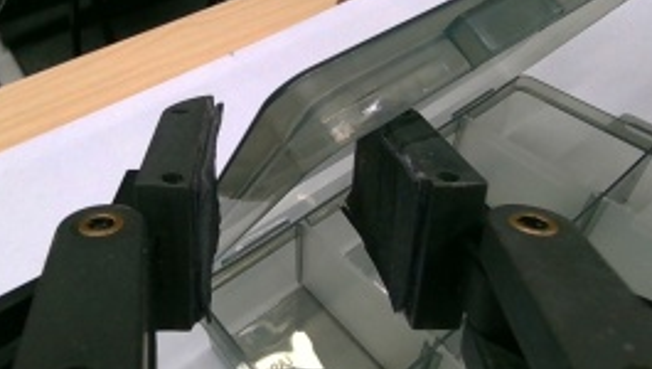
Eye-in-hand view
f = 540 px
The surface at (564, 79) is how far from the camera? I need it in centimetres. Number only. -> 34.3
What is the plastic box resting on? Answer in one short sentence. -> It is resting on a white surface.
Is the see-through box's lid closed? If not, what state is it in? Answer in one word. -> Open
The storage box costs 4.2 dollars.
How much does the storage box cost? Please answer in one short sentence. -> The storage box costs 4.2 dollars.
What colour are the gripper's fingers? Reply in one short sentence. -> The gripper's fingers are black.
